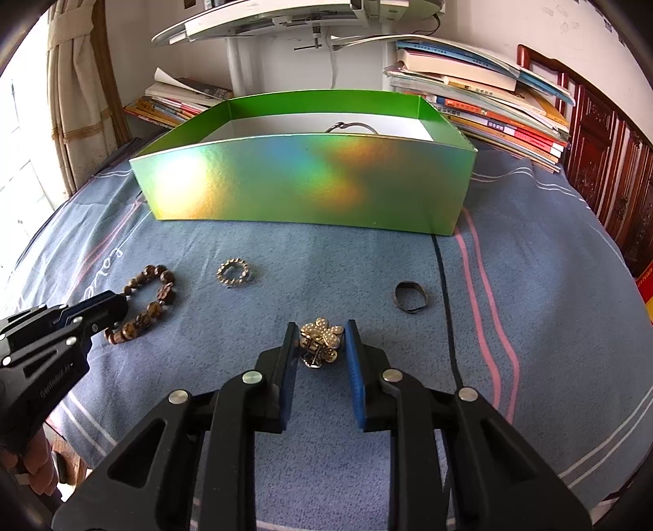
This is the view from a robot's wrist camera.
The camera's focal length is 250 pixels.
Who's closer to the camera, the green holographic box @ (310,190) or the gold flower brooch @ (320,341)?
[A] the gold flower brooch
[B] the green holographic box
[A] the gold flower brooch
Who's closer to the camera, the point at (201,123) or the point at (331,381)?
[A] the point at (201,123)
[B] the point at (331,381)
[B] the point at (331,381)
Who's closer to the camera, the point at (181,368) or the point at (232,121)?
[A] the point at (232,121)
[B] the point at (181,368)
[B] the point at (181,368)
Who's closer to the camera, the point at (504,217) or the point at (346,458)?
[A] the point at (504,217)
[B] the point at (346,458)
[B] the point at (346,458)
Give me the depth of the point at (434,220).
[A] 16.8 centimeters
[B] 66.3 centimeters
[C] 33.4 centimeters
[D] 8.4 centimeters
[A] 16.8 centimeters
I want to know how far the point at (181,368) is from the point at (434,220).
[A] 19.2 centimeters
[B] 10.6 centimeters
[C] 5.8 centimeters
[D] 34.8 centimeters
[A] 19.2 centimeters
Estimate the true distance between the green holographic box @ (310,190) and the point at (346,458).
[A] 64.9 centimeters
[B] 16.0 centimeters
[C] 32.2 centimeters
[B] 16.0 centimeters
